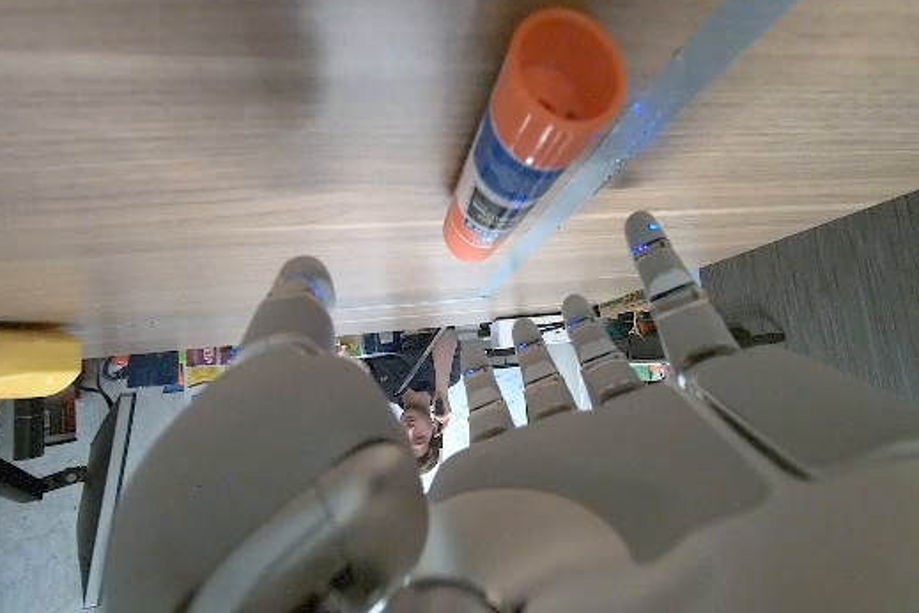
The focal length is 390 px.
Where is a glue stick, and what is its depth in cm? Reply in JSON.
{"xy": [560, 87], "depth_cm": 9.7}
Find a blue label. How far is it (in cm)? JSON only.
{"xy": [516, 181], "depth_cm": 10.9}
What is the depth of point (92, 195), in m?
0.143
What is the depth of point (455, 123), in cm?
12.2
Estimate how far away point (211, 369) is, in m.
0.994
